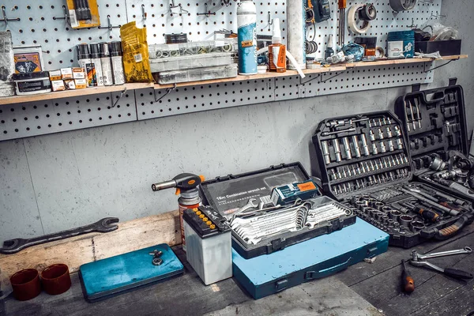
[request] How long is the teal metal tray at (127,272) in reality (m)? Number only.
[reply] 0.24
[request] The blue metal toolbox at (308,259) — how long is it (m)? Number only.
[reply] 0.37
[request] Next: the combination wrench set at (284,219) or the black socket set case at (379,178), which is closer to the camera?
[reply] combination wrench set
